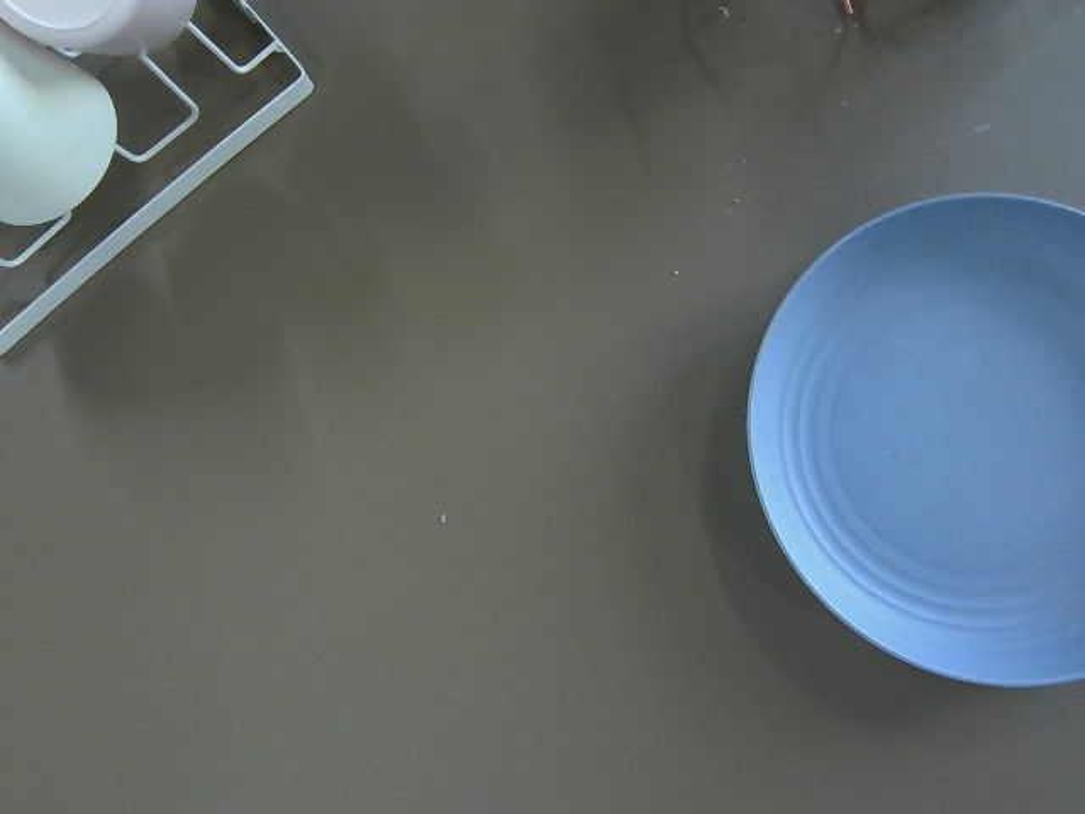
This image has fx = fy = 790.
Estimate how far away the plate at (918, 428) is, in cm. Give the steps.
Actual size ≈ 21.2 cm
Opposite edges: (916, 204), (916, 663)
Apparent size = 663 - 204 = 459 px
Depth = focal length * actual size / apparent size = 790 * 21.2 / 459 = 36.5 cm
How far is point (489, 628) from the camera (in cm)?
38.3
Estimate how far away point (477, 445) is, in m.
0.396
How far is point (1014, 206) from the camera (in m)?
0.371
